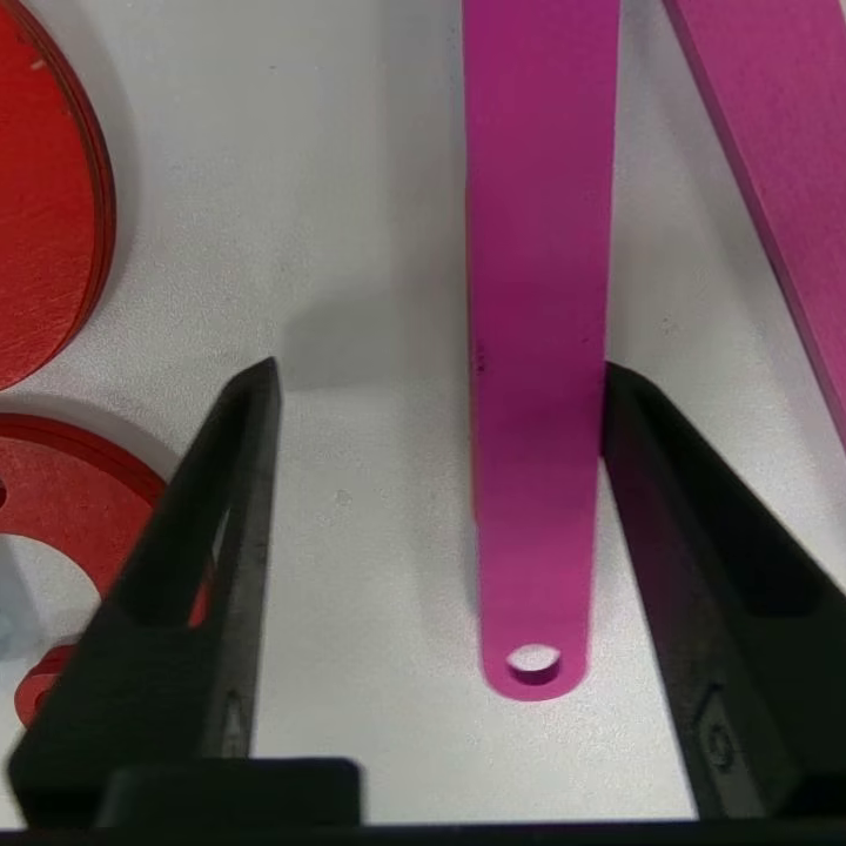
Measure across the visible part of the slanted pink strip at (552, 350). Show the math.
Actual size ≈ 1.9 cm
Edge pixels: (469, 350), (605, 350)
Apparent size = 605 - 469 = 136 px
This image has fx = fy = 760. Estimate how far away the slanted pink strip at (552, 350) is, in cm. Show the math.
Depth = focal length × actual size / apparent size = 760 × 1.9 / 136 = 10.6 cm
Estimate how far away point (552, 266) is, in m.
0.102
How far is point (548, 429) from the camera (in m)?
0.113
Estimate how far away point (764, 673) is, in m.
0.068
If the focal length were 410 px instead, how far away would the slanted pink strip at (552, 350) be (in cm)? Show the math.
Depth = focal length × actual size / apparent size = 410 × 1.9 / 136 = 5.7 cm
